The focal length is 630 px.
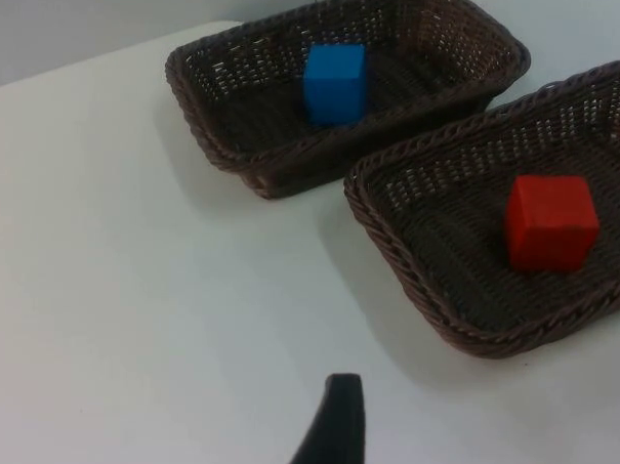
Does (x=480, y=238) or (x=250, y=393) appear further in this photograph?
(x=480, y=238)

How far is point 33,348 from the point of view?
1.557 feet

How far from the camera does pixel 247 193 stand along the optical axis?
56.2 centimetres

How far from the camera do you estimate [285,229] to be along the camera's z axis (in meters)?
0.530

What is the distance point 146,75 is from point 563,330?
20.24 inches

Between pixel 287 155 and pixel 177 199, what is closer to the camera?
pixel 287 155

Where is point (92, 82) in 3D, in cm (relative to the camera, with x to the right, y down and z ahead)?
(-23.6, -16.3, 69.8)

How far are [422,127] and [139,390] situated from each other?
1.012 ft

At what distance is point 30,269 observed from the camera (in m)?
0.526

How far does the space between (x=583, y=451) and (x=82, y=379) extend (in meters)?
0.339

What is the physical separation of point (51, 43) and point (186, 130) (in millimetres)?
203

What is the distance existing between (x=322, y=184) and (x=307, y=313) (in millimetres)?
136

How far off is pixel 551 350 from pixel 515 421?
0.061 meters

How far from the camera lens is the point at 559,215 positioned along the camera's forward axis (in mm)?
429

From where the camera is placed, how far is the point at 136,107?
66.1 centimetres

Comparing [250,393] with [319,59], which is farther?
[319,59]

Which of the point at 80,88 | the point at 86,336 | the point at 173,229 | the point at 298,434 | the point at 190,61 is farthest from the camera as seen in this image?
the point at 80,88

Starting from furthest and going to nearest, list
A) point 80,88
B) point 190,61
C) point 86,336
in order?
point 80,88
point 190,61
point 86,336

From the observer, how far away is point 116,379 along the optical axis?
45.1 cm

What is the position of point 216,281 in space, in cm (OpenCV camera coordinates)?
(-7.4, 3.9, 50.0)

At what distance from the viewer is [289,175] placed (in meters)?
0.522

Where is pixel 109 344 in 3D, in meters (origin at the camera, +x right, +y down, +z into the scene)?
(-0.149, 0.084, 0.470)

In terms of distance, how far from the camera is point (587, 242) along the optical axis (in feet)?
1.417
